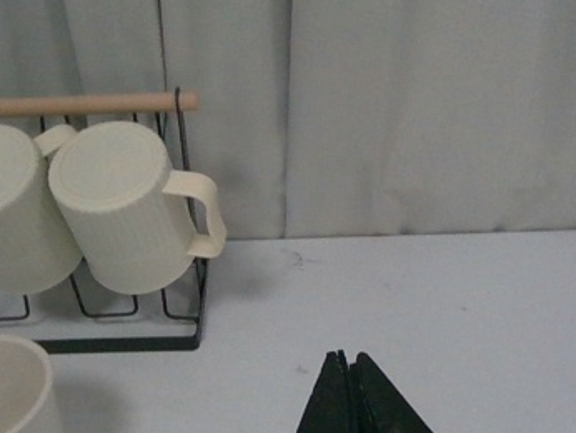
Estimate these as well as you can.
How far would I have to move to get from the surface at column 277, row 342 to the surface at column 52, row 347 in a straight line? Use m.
0.171m
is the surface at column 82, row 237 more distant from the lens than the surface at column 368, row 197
nope
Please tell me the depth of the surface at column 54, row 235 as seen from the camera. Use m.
0.436m
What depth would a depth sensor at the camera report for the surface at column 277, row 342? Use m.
0.508m
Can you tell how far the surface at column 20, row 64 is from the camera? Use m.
0.506m
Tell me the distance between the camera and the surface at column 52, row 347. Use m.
0.496m
